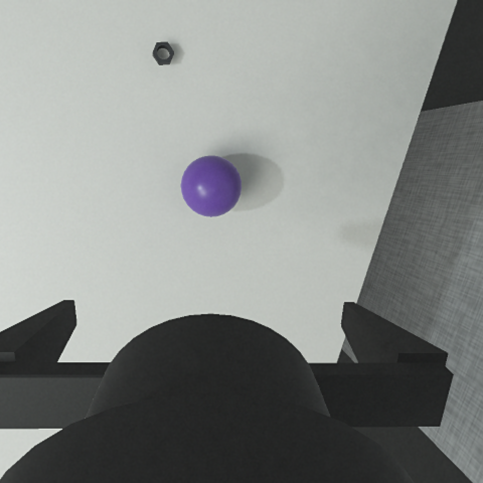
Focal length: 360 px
Need the left-right offset of the nut wrt the fingertips. Give it in centimeters.
left 3.0 centimeters
Is 18 centimeters more than the distance from the fingertips to the ball?
yes
By how much, and which way, is the spot at (308, 60) off to the side of the gripper, in centimeters?
right 7.3 centimeters
If the end effector wanted to touch the spot at (60, 109), how should it shift along each of its own axes, in centimeters?
left 10.2 centimeters, then up 7.9 centimeters, then forward 14.0 centimeters
Am I to the right of the spot at (142, 39), meaning I should slide left?
yes
depth of the nut
Give it in centimeters.
24.6 centimeters
Estimate the distance from the camera to the spot at (142, 39). Give it in centimeters.
24.7 centimeters
So how far away from us is the spot at (308, 60) in this picture, in centimeters?
27.1 centimeters
